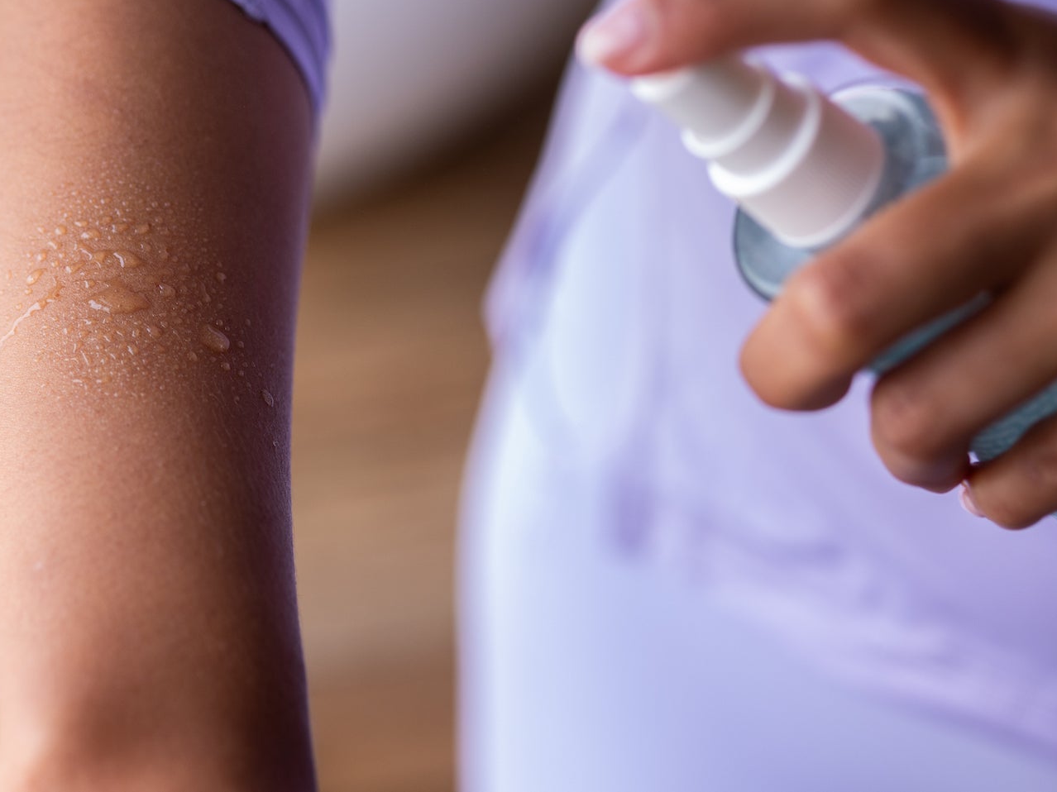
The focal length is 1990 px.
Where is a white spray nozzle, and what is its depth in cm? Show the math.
Pixel: (772, 146)
Edges: (645, 76), (867, 207)
Span in the image = √((867 - 645)² + (207 - 76)²) = 258 px
True span ≈ 3.8 cm
Depth = focal length · true span / span in the image = 1990 · 3.8 / 258 = 29.3 cm
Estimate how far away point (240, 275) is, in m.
0.310
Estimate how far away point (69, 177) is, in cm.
31.0
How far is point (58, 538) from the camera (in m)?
0.288
